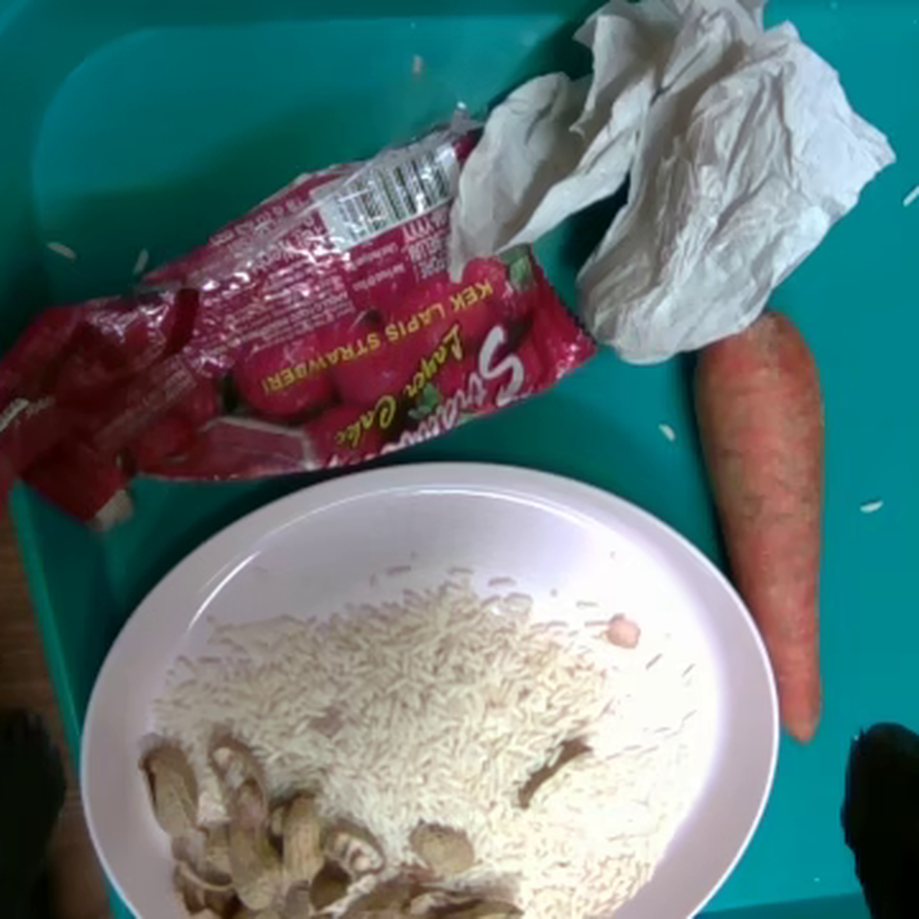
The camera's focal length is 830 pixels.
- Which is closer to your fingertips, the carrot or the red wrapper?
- The red wrapper.
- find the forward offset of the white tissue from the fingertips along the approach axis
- 0.082 meters.
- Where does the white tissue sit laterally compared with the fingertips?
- Right 0.043 meters.
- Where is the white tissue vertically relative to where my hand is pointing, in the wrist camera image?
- Up 0.057 meters.
